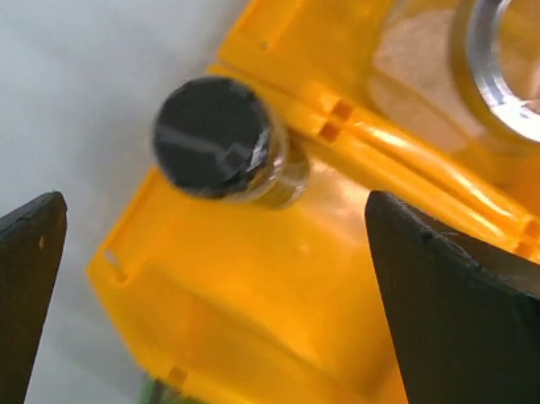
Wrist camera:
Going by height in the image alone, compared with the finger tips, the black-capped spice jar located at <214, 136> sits higher.
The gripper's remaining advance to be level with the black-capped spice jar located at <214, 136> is 0.028 meters.
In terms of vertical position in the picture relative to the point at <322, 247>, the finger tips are further up.
